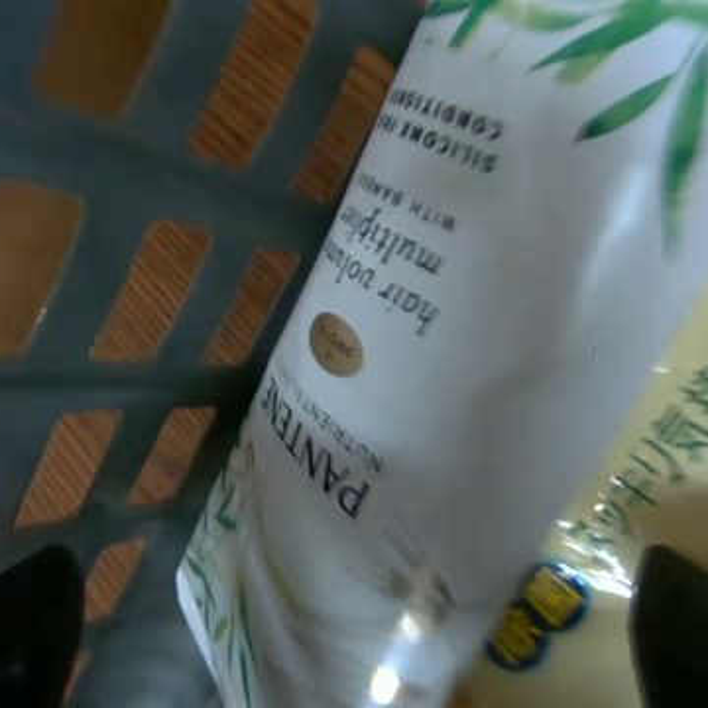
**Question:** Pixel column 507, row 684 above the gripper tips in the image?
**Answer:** No.

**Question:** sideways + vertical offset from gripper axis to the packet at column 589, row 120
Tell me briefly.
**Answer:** The gripper should go 2.8 centimeters right and 6.4 centimeters up.

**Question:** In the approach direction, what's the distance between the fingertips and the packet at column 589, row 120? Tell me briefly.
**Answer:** Approx. 0.6 centimeters.

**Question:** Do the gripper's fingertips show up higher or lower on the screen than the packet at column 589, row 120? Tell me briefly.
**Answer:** The gripper's fingertips are lower in the photo.

